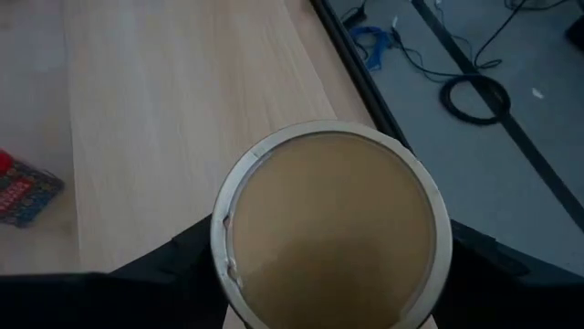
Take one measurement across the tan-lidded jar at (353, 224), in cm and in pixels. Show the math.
Actual size ≈ 6.1 cm
Edges: (211, 224), (450, 224)
Apparent size = 450 - 211 = 239 px
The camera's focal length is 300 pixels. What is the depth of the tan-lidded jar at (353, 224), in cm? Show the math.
Distance from the camera = focal length * actual size / apparent size = 300 * 6.1 / 239 = 7.7 cm
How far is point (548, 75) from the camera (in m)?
1.447
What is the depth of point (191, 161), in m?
0.219
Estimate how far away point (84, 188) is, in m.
0.208
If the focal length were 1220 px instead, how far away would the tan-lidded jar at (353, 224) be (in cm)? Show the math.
Distance from the camera = focal length * actual size / apparent size = 1220 * 6.1 / 239 = 31.1 cm
